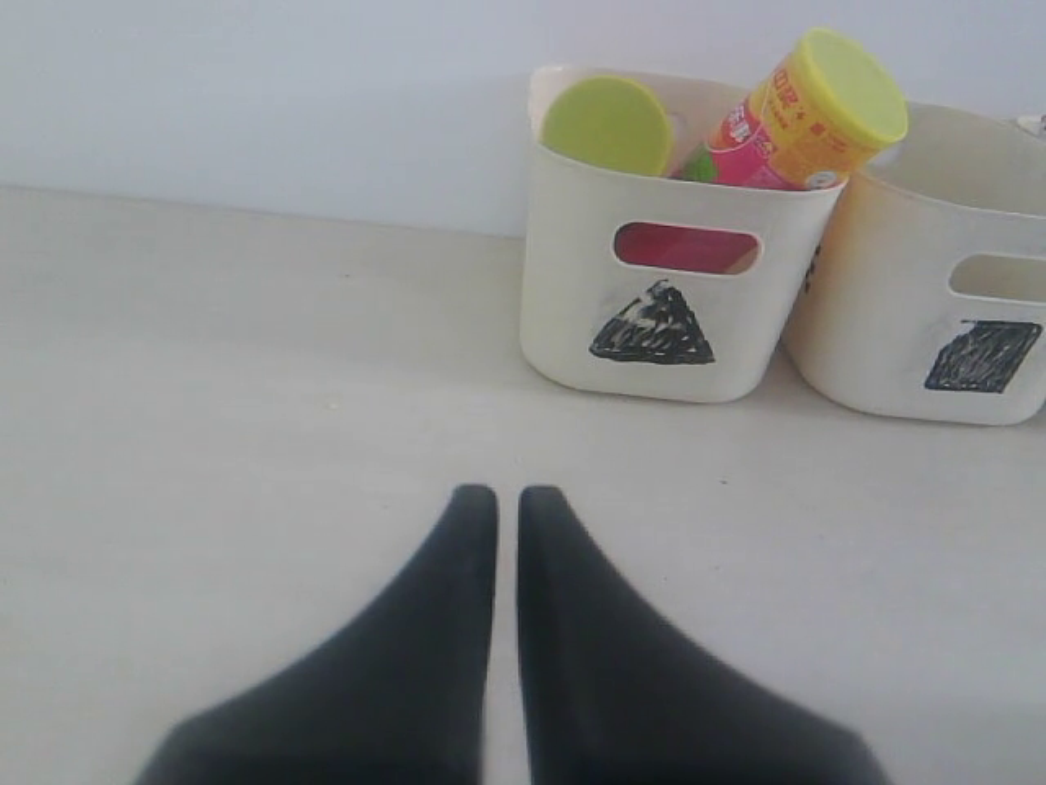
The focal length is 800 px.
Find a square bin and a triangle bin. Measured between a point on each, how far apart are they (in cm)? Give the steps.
Square bin: pixel (956, 280), depth ~ 44.5 cm
Triangle bin: pixel (669, 246), depth ~ 42.7 cm
Gap across the image ~ 16.1 cm
Depth gap = 44.5 - 42.7 = 1.8 cm
Straight-line distance = sqrt(gap across the image**2 + depth gap**2) = sqrt(16.1**2 + 1.8**2) = 16.2 cm
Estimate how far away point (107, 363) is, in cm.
46.4
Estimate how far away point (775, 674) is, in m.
0.33
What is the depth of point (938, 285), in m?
0.44
